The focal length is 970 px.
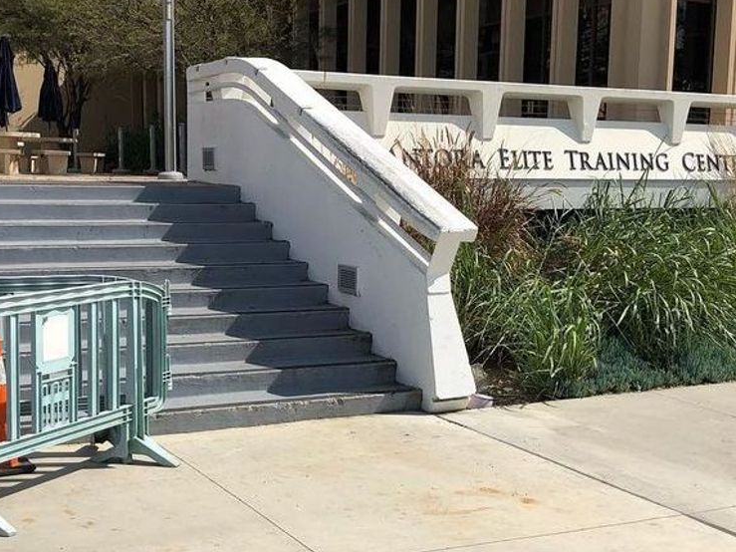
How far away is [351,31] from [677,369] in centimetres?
1811

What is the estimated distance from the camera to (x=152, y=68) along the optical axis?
23110mm

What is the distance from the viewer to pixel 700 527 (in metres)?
5.24

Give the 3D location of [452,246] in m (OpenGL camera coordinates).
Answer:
(0.63, 0.22, -7.30)

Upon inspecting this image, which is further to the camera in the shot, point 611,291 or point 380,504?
point 611,291

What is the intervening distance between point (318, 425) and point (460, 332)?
1.39 meters

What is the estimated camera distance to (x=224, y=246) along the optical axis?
8.85 m

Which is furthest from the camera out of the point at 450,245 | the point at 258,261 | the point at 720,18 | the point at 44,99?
the point at 44,99

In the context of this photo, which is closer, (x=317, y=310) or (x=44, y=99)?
(x=317, y=310)

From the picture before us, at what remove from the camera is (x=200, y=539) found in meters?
4.81

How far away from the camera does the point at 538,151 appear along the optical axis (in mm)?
11363

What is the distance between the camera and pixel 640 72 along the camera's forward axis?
55.3 ft

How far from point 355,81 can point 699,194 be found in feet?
15.8

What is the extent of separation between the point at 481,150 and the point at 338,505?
20.9ft

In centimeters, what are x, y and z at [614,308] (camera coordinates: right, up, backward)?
(226, -29, -899)

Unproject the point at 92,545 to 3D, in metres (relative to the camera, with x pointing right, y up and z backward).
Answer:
(-1.32, -1.29, -4.68)

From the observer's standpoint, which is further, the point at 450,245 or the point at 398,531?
the point at 450,245

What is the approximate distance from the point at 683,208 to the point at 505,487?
6.62m

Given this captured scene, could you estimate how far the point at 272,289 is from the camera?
829cm

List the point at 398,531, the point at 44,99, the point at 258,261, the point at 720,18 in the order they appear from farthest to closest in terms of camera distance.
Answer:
the point at 44,99
the point at 720,18
the point at 258,261
the point at 398,531

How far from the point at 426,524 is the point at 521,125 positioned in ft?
23.1

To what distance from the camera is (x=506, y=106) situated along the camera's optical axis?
20.0m

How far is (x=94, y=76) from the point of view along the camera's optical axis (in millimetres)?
26890
